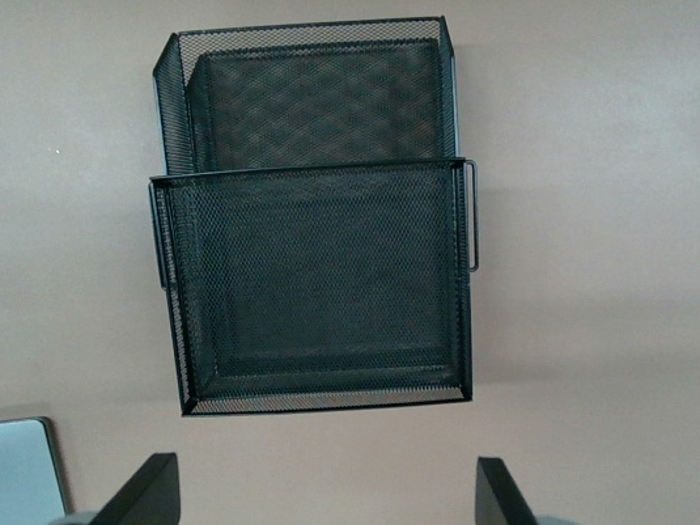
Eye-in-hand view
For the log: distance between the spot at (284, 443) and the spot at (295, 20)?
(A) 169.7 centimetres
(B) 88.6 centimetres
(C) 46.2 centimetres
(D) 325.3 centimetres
C

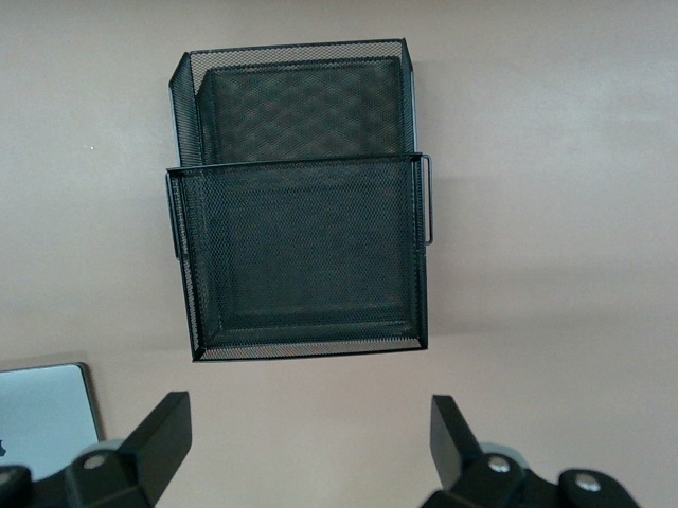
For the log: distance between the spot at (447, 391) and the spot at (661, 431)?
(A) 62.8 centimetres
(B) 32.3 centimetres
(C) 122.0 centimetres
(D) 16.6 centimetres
B

